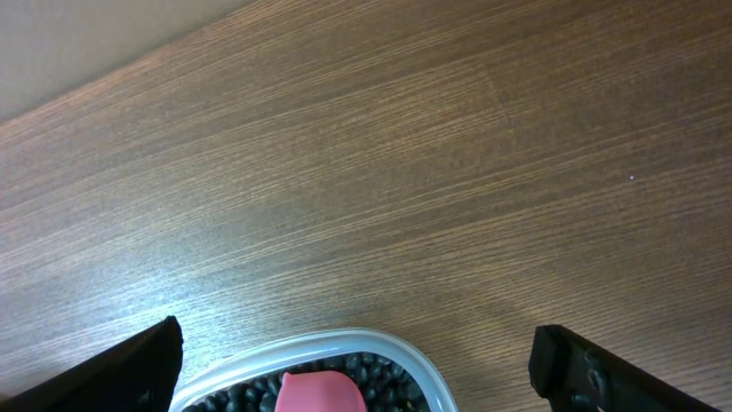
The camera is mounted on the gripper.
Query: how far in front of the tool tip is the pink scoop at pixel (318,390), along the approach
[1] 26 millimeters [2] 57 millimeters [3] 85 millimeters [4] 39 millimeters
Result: [2]
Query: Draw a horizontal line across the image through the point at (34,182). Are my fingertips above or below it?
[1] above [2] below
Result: [2]
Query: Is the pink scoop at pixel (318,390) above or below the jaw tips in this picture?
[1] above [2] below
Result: [2]
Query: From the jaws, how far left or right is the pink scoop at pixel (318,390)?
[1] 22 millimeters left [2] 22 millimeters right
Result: [1]
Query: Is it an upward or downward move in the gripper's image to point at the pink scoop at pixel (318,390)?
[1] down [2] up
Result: [1]
